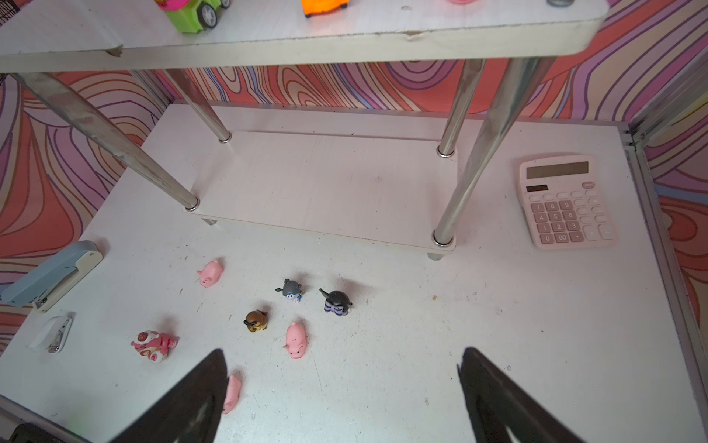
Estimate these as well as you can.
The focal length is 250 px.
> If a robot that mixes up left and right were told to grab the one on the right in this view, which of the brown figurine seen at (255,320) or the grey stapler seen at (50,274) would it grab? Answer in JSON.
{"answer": "the grey stapler"}
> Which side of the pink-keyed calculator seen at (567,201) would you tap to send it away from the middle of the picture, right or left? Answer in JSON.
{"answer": "left"}
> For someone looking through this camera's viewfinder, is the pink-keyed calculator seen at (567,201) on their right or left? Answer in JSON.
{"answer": "right"}
